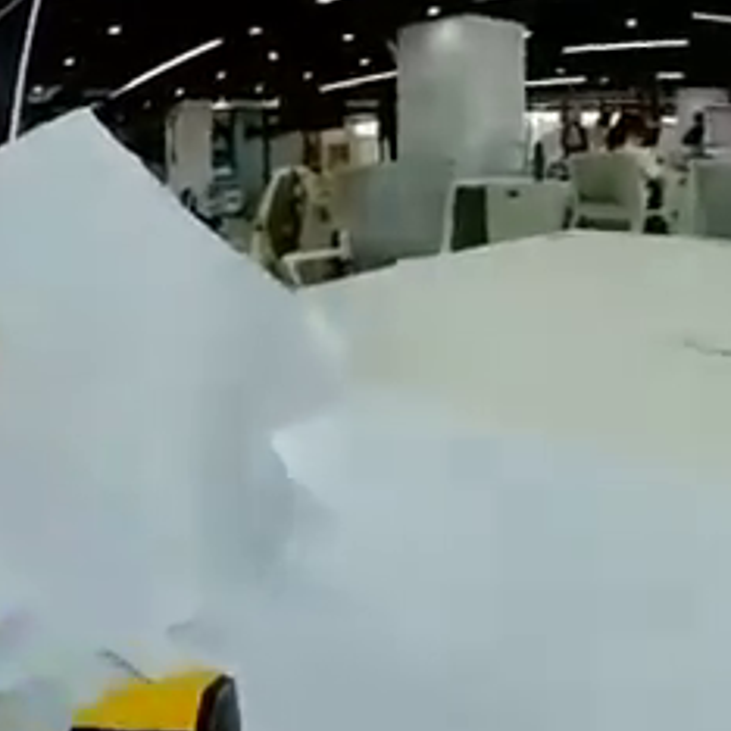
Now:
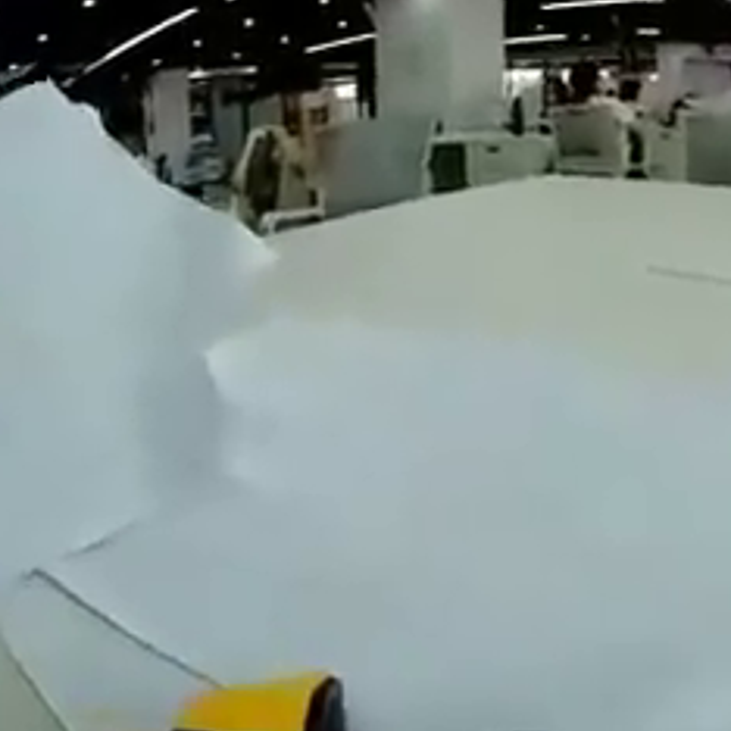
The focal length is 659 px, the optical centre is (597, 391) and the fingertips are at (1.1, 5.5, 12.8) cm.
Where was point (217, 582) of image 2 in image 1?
[305, 679]
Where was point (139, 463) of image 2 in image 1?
[206, 548]
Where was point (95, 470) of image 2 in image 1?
[162, 552]
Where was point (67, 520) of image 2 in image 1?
[137, 601]
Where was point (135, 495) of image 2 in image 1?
[204, 580]
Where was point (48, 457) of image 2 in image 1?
[120, 543]
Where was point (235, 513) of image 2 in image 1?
[316, 608]
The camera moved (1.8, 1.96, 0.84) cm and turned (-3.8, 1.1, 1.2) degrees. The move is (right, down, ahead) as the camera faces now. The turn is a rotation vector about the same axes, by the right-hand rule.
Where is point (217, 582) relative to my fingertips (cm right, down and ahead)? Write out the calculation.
Same point in image 1: (305, 679)
Lens distortion: too large to triangulate
Depth by eye ≈ 14.9 cm
Right of the camera ≈ -10.1 cm
Down from the camera ≈ 5.1 cm
Offset = (right, down, depth) − fingertips = (-10.1, 5.1, 14.9) − (1.1, 5.5, 12.8) = (-11.2, -0.4, 2.1) cm
Between the fingers? no
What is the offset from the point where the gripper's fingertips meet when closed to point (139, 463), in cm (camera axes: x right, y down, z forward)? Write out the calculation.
Same point in image 1: (206, 548)
Lens distortion: too large to triangulate
Depth by eye ≈ 17.3 cm
Right of the camera ≈ -14.7 cm
Down from the camera ≈ 2.3 cm
Offset = (right, down, depth) − fingertips = (-14.7, 2.3, 17.3) − (1.1, 5.5, 12.8) = (-15.8, -3.2, 4.5) cm
Between the fingers? no
